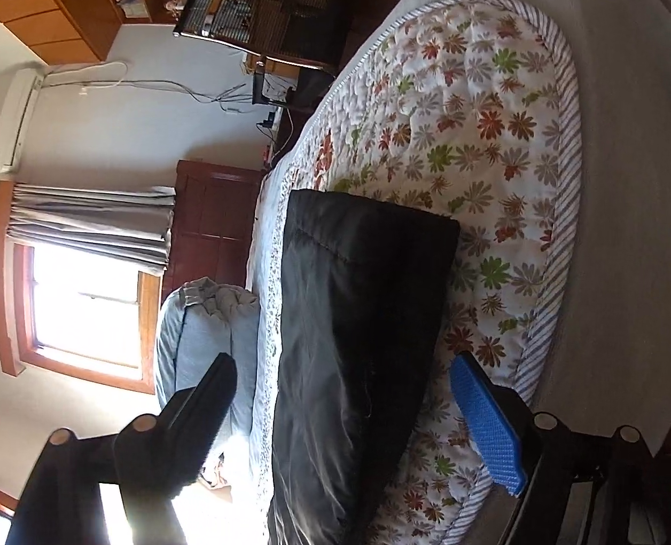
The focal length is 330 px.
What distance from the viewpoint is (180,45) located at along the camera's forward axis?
6.136 feet

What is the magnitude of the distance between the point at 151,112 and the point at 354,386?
8.338 ft

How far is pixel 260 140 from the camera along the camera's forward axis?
6.879 feet

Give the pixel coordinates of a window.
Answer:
(86, 304)

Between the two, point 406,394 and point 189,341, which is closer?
point 406,394

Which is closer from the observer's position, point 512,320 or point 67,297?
point 512,320

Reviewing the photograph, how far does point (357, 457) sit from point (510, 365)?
84mm

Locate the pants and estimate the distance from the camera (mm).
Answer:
(359,320), 139 mm

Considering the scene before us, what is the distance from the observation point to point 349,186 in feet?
0.830

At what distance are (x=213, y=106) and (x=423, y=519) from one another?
2.466m

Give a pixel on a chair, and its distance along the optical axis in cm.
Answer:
(268,5), 89.1 cm

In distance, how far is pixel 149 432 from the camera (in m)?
0.065

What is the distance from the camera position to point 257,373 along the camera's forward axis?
112.7 cm

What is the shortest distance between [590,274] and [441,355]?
0.275ft

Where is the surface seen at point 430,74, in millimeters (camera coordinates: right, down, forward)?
(54, -112, 157)

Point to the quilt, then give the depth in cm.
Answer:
(492, 128), 13.1 cm

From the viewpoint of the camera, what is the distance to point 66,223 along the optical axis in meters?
1.692

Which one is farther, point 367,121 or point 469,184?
point 367,121

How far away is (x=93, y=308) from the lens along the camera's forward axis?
2046 mm

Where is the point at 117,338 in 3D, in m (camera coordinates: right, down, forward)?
(-1.714, 0.526, 2.134)

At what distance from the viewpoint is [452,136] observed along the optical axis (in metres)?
0.148
